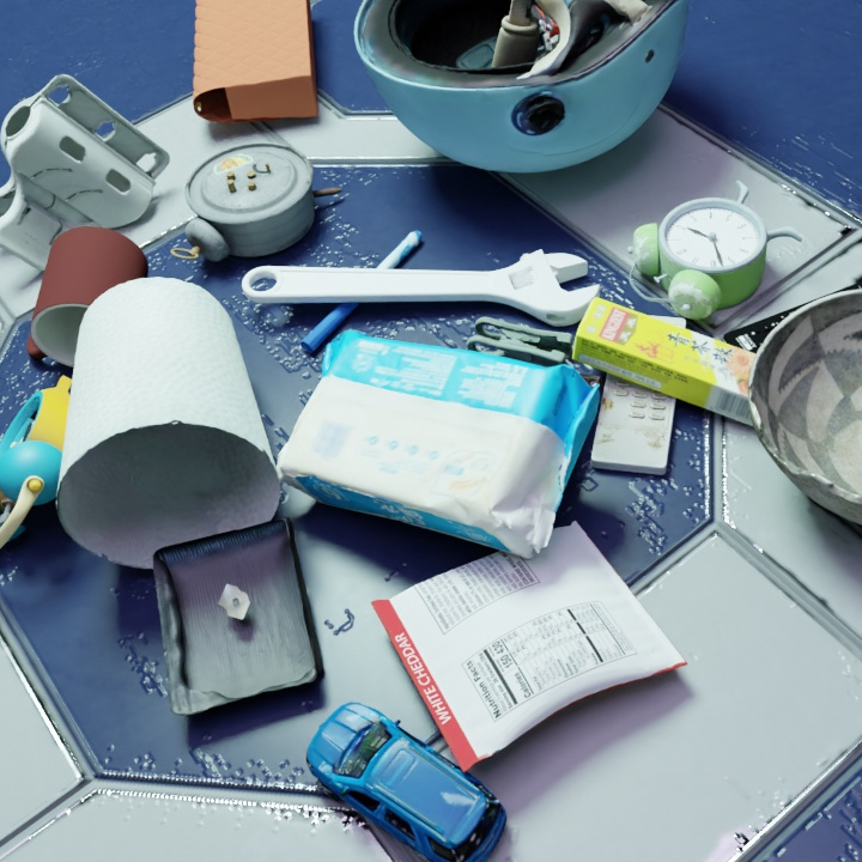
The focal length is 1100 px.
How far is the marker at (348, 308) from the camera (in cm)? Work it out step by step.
Edge pixels: (422, 233), (304, 352)
Real size parallel to the image plane ~ 13.0 cm
Size in the image = sqrt((422 - 304)**2 + (352 - 233)**2) = 168 px
Depth = focal length * real size / size in the image = 1100 * 13.0 / 168 = 85.1 cm
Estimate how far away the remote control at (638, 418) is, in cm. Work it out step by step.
Edge pixels: (638, 386), (623, 471)
Real size parallel to the image plane ~ 6.1 cm
Size in the image = sqrt((638 - 623)**2 + (471 - 386)**2) = 86 px
Depth = focal length * real size / size in the image = 1100 * 6.1 / 86 = 78.0 cm
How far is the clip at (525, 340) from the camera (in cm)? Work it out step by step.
Edge pixels: (469, 336), (570, 357)
Real size parallel to the image plane ~ 7.5 cm
Size in the image = sqrt((570 - 469)**2 + (357 - 336)**2) = 103 px
Depth = focal length * real size / size in the image = 1100 * 7.5 / 103 = 80.1 cm
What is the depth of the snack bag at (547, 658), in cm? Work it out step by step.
Edge pixels: (415, 687), (627, 585)
Real size parallel to the image plane ~ 13.9 cm
Size in the image = sqrt((627 - 415)**2 + (687 - 585)**2) = 235 px
Depth = focal length * real size / size in the image = 1100 * 13.9 / 235 = 65.1 cm
